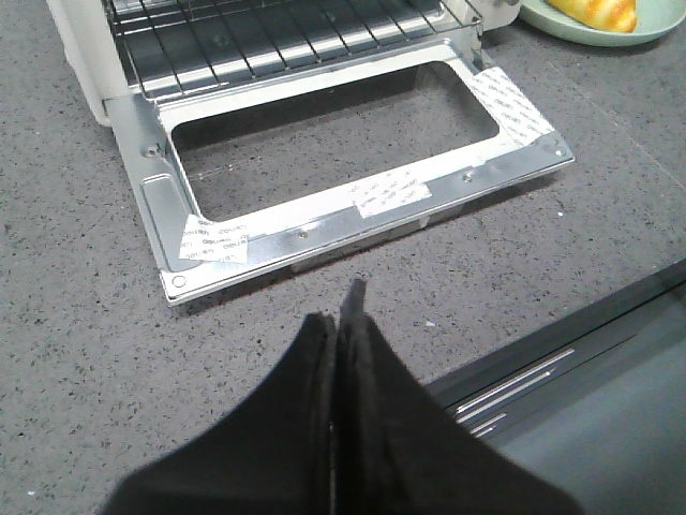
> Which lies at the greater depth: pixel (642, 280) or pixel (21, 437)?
Pixel (642, 280).
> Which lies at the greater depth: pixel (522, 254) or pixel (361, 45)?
Pixel (361, 45).
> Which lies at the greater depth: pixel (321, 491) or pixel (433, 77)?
Pixel (433, 77).
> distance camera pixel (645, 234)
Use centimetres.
About 37.8 centimetres.
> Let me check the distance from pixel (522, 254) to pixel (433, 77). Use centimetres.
About 17.8 centimetres.
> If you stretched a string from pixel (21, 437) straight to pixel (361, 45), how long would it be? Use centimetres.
About 34.2 centimetres.
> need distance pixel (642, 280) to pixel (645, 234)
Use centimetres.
About 3.9 centimetres.
